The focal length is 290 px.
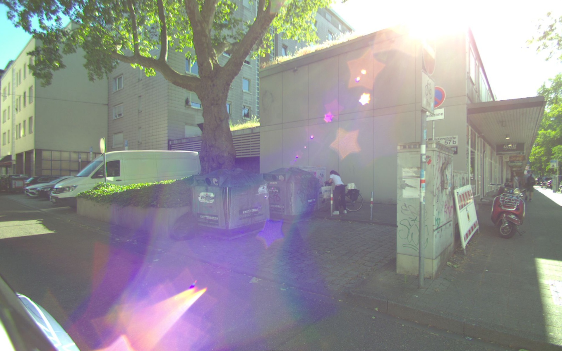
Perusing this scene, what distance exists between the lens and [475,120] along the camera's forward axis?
1171cm

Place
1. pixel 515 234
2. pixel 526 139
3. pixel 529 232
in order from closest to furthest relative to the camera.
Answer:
pixel 515 234 → pixel 529 232 → pixel 526 139

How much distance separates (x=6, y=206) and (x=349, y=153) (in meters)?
17.8

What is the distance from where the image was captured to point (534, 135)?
15659mm

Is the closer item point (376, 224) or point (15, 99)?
point (376, 224)

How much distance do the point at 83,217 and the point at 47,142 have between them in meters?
21.6

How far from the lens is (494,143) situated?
19246mm

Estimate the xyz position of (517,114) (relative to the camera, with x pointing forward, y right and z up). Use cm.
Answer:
(1064, 877, 211)

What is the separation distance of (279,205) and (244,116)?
21814 mm

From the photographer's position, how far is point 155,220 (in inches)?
293

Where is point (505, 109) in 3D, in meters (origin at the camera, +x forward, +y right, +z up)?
(9.71, 7.62, 2.11)

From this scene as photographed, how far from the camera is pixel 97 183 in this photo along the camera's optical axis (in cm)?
1252

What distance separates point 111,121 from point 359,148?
89.0 feet

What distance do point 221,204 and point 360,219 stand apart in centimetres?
452

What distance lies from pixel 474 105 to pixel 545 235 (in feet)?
18.0

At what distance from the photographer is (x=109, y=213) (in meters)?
9.43

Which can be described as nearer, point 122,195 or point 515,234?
point 515,234

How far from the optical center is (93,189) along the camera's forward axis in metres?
11.2

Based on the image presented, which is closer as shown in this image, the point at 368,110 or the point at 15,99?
the point at 368,110

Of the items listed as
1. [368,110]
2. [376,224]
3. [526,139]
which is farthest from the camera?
[526,139]

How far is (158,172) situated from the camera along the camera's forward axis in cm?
1457

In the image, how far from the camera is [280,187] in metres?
8.71

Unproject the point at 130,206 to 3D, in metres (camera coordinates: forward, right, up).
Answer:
(8.28, -4.13, -0.89)
